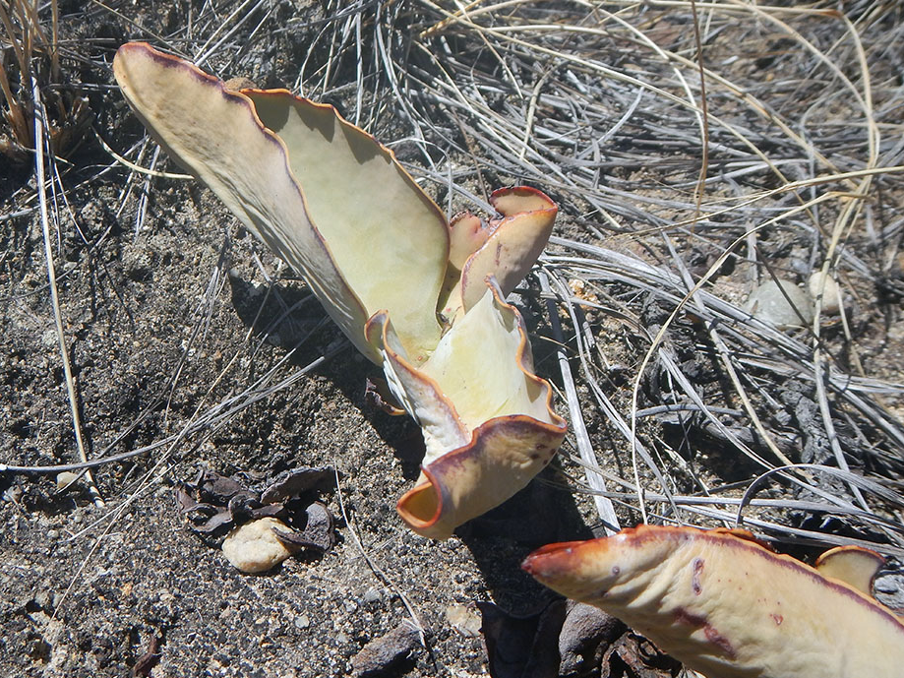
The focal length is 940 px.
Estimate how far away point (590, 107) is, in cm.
35.5
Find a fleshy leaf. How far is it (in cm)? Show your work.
Pixel: (302, 191)
Endpoints: (123, 45), (441, 326)
Size in the image = sqrt((441 - 123)**2 + (326 - 45)**2) = 424 px
Real size ~ 11.3 cm
Depth = focal length * real size / size in the image = 940 * 11.3 / 424 = 25.1 cm
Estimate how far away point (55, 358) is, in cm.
28.5
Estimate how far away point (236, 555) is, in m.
0.26
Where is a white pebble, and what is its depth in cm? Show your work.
Pixel: (256, 545)
Endpoints: (224, 557), (293, 531)
Size in the image = sqrt((293 - 224)**2 + (557 - 531)**2) = 74 px
Real size ~ 2.0 cm
Depth = focal length * real size / size in the image = 940 * 2.0 / 74 = 25.4 cm
